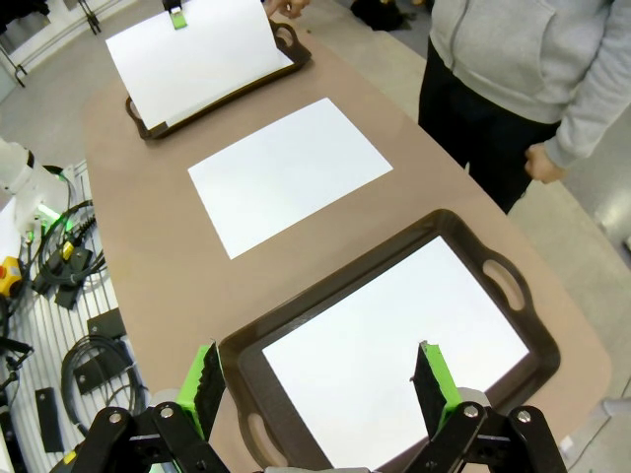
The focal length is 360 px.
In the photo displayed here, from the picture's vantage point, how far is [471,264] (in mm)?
472

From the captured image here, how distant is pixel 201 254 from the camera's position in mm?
535

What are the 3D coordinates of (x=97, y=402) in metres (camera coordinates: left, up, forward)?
(0.449, -0.325, 0.577)

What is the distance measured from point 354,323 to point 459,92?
55.1 centimetres

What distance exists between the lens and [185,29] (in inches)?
22.12

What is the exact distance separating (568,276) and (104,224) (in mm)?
1737

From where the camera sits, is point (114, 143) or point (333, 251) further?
point (114, 143)

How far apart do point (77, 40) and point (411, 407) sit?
426.5cm

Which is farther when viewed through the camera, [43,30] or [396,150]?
[43,30]

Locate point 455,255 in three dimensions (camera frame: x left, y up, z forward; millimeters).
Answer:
(-197, -17, 482)

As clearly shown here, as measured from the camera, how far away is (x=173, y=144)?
25.39 inches

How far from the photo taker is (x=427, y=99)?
818 mm

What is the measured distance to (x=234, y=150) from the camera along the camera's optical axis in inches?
24.27

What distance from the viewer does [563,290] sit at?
0.444 m

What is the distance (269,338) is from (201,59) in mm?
538

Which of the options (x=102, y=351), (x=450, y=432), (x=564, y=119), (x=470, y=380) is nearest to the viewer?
(x=450, y=432)

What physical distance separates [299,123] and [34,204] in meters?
0.685

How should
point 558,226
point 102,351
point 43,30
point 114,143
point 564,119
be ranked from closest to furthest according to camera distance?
point 564,119 < point 102,351 < point 114,143 < point 558,226 < point 43,30

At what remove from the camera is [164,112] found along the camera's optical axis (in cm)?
63.9

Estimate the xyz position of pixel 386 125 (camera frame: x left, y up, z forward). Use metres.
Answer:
(-0.125, 0.211, 0.603)

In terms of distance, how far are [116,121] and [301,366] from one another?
0.682 m

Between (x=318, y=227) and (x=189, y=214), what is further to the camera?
(x=189, y=214)

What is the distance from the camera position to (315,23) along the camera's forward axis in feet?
7.459
